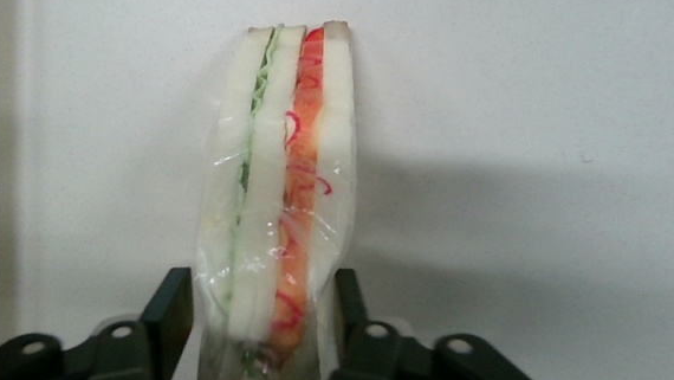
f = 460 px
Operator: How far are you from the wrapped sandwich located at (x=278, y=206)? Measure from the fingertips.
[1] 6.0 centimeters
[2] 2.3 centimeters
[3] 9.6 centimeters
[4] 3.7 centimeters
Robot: [4]
